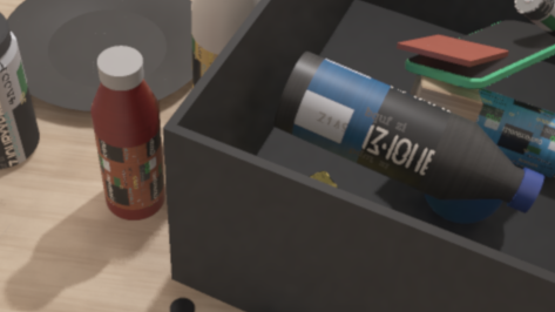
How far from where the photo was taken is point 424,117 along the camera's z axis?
0.512 m

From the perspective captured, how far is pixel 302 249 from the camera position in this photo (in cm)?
45.6

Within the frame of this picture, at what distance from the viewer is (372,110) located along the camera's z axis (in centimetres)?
51.3

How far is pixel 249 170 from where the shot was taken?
42.3 centimetres

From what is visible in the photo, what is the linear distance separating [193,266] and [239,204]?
10.1 cm

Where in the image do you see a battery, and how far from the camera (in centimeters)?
(546, 9), 57.9 centimeters

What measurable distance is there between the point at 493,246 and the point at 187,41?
0.345m

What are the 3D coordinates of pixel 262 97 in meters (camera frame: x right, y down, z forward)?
(-0.012, -0.046, 0.590)

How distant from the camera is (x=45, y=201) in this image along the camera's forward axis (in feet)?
1.954

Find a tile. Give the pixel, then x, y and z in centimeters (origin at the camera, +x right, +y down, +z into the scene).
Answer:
[453, 49], at (13.3, -8.0, 56.3)

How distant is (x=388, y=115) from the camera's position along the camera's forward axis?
20.15 inches

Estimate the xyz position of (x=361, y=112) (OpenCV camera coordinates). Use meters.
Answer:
(0.059, -0.031, 0.514)

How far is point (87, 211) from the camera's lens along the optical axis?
59.2 centimetres

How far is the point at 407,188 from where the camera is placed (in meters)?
0.632
